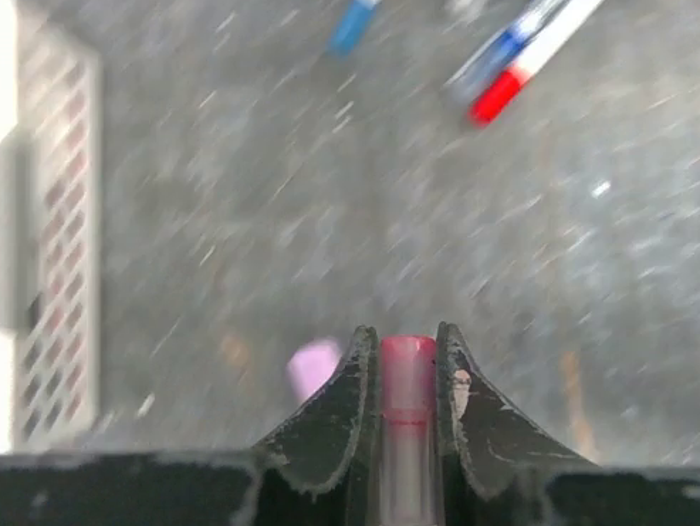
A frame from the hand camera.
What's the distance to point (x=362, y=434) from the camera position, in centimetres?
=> approx. 8.4 centimetres
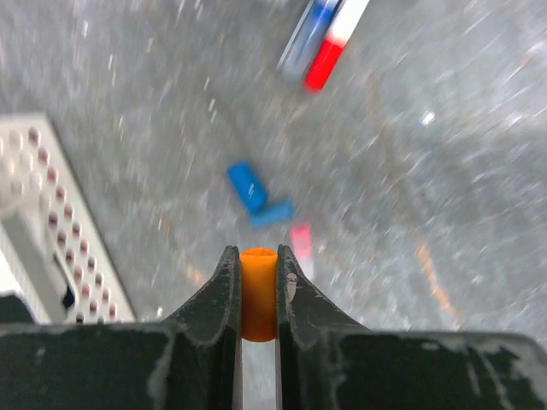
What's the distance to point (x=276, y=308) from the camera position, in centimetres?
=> approx. 8.5 centimetres
